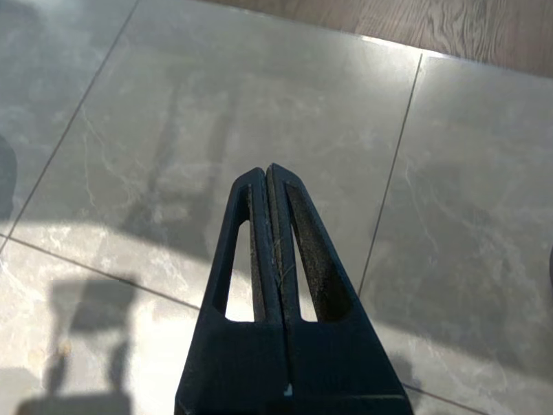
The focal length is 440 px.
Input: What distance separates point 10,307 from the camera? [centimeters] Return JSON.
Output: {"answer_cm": 67.7}
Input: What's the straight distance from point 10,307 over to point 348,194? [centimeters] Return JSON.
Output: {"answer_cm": 58.3}
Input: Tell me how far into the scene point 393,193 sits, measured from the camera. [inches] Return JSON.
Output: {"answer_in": 29.6}
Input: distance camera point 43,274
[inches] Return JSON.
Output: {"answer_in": 27.4}
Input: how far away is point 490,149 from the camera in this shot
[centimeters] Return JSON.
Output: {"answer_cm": 78.3}
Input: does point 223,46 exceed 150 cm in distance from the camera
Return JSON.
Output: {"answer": false}
